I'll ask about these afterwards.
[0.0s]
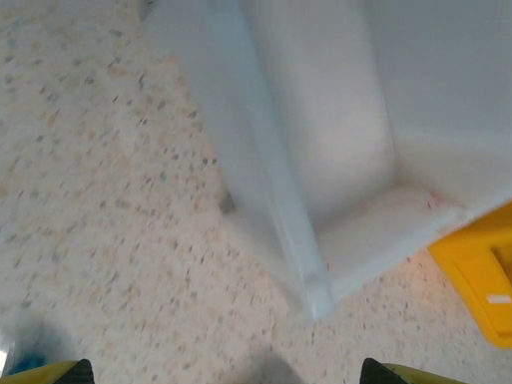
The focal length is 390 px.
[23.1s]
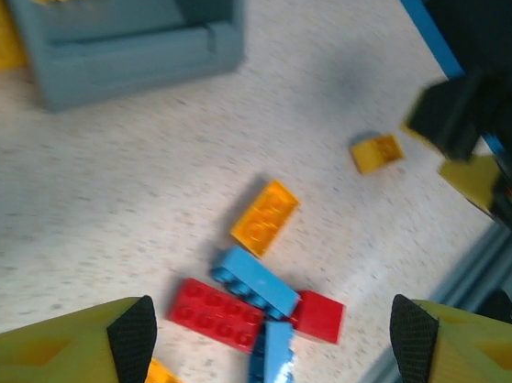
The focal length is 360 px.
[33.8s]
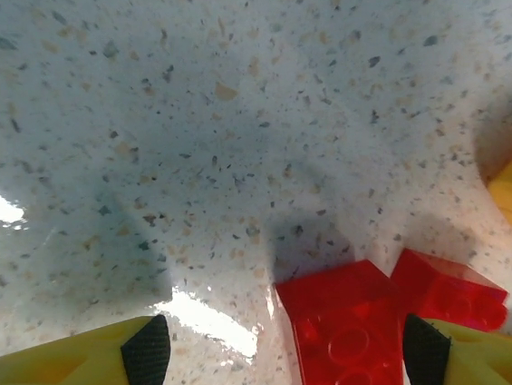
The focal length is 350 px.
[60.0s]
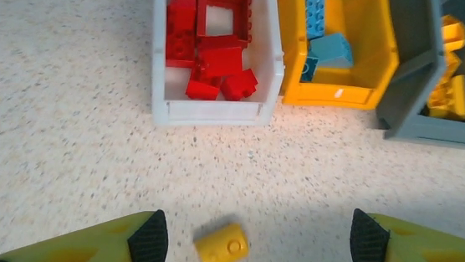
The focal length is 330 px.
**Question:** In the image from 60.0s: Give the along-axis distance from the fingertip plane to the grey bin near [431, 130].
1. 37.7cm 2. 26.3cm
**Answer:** 2

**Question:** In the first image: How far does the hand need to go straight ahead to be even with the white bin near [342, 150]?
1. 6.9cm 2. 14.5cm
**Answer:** 2

